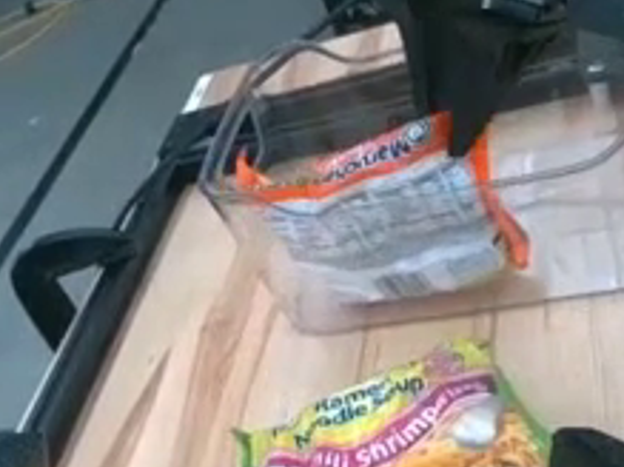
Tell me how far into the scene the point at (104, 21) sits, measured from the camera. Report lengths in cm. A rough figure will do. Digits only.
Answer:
420
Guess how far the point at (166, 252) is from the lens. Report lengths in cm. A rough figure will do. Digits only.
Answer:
66
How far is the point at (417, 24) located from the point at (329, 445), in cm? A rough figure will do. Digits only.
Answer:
18
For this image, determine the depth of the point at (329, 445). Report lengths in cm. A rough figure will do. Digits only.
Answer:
40
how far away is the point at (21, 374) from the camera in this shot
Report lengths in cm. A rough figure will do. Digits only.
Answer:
222
